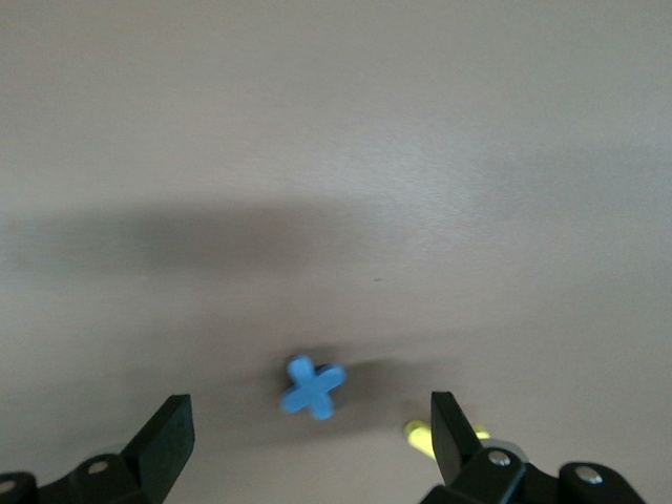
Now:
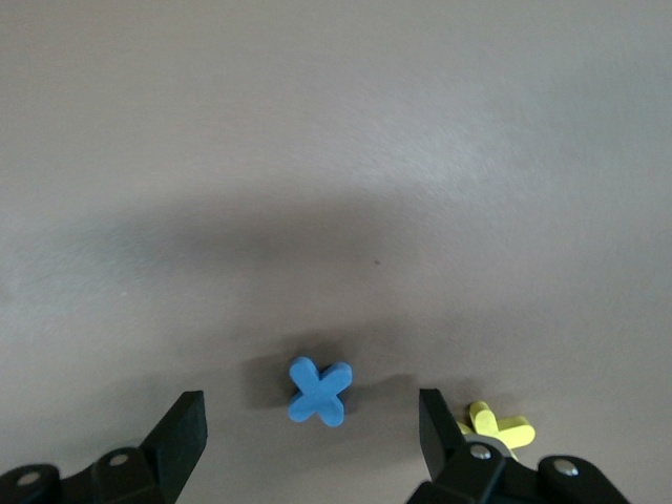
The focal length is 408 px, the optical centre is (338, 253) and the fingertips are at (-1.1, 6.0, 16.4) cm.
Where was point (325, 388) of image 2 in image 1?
[318, 385]
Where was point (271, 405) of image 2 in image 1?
[265, 396]
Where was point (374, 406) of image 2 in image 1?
[359, 404]
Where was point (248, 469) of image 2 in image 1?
[236, 453]
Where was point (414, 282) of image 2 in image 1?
[407, 300]
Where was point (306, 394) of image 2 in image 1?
[299, 388]
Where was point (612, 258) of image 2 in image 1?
[566, 301]
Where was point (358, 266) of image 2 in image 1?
[361, 281]
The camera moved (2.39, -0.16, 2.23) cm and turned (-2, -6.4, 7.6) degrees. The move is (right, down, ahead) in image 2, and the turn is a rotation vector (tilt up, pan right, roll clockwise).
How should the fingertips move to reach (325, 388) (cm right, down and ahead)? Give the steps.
Same point in image 1: (318, 385)
Lens distortion: small
With the camera's turn undone = (318, 385) rotated by (2, 6.4, -7.6) degrees = (380, 368)
Parallax in x = 380 - 325 = 55 px
Pixels from centre = 380 - 338 = 42 px
Depth = (focal length * move right - pixels from centre * move ahead) / parallax = (408 * 2.39 - 42 * 2.23) / 55 = (975.12 - 93.66) / 55 = 881.46 / 55 = 16.0 cm
Right of the camera = (x - centre x) * depth / focal length = (325 - 338) * 16.0 / 408 = -0.5 cm
Down from the camera = (y - centre y) * depth / focal length = (388 - 253) * 16.0 / 408 = 5.3 cm
From the fingertips = (right, down, depth) - fingertips = (-0.5, 5.3, 16.0) - (-1.1, 6.0, 16.4) = (0.6, -0.7, -0.4) cm
Between the fingers? yes
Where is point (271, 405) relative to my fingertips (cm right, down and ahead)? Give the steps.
Same point in image 1: (265, 396)
Lens distortion: small
With the camera's turn undone = (265, 396) rotated by (2, 6.4, -7.6) degrees = (330, 384)
Parallax in x = 330 - 271 = 59 px
Pixels from centre = 330 - 338 = -8 px
Depth = (focal length * move right - pixels from centre * move ahead) / parallax = (408 * 2.39 - (-8) * 2.23) / 59 = (975.12 - (-17.84)) / 59 = 992.96 / 59 = 16.8 cm
Right of the camera = (x - centre x) * depth / focal length = (271 - 338) * 16.8 / 408 = -2.8 cm
Down from the camera = (y - centre y) * depth / focal length = (405 - 253) * 16.8 / 408 = 6.3 cm
From the fingertips = (right, down, depth) - fingertips = (-2.8, 6.3, 16.8) - (-1.1, 6.0, 16.4) = (-1.7, 0.3, 0.4) cm
Between the fingers? yes
